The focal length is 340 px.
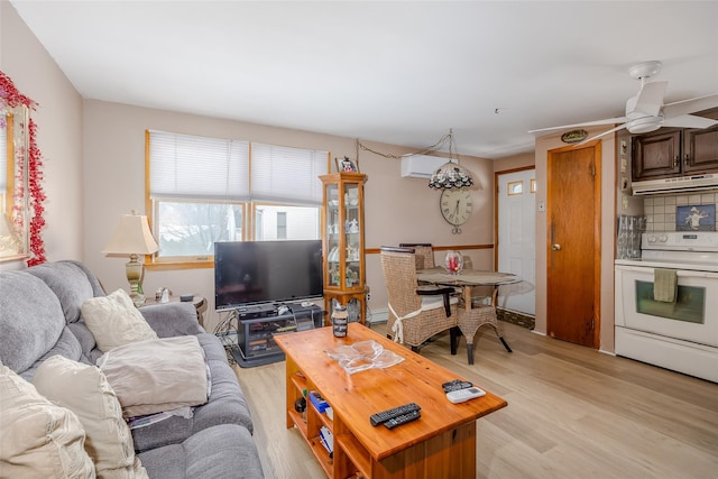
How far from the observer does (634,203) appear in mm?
3521

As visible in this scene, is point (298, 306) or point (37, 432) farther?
point (298, 306)

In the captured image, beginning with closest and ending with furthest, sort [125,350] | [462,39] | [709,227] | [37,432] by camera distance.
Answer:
[37,432], [125,350], [462,39], [709,227]

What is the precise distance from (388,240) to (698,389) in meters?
3.17

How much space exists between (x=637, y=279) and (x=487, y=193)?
2580mm

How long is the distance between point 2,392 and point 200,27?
77.4 inches

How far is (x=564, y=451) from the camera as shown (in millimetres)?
1900

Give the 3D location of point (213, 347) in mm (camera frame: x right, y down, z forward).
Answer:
(-954, 707, 2205)

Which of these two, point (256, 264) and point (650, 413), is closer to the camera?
point (650, 413)

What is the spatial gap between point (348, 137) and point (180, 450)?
364cm

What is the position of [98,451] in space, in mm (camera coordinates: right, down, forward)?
(-744, 605, 958)

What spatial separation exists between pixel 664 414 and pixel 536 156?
281 cm

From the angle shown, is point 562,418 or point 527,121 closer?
point 562,418

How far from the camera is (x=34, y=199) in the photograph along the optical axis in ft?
6.46

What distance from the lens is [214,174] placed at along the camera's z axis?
11.2 feet

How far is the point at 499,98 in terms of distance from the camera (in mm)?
2965

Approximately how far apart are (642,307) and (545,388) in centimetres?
139

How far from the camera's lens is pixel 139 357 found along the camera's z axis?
1.53 metres

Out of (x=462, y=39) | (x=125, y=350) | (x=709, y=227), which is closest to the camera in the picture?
(x=125, y=350)

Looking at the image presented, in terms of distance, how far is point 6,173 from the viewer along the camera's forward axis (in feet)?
5.53

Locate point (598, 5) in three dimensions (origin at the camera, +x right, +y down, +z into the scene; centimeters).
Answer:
(124, -121, 174)

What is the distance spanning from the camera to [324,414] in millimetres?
1707

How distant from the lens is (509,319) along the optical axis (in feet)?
15.5
